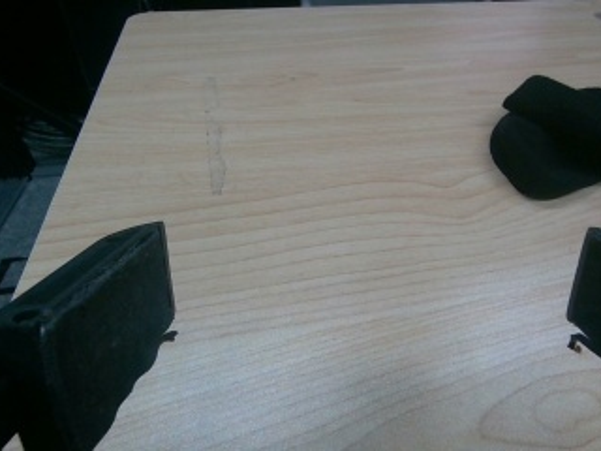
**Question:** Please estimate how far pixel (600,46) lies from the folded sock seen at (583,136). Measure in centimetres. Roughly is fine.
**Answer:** It comes to 26 centimetres.

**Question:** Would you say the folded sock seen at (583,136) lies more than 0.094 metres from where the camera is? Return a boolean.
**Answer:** true

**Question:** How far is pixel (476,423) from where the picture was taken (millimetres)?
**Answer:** About 122 millimetres.

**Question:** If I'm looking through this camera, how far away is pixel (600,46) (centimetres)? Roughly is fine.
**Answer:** Close to 38 centimetres.

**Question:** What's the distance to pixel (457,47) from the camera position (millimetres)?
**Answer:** 375 millimetres or so.

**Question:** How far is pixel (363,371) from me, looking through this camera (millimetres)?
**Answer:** I'd estimate 137 millimetres.

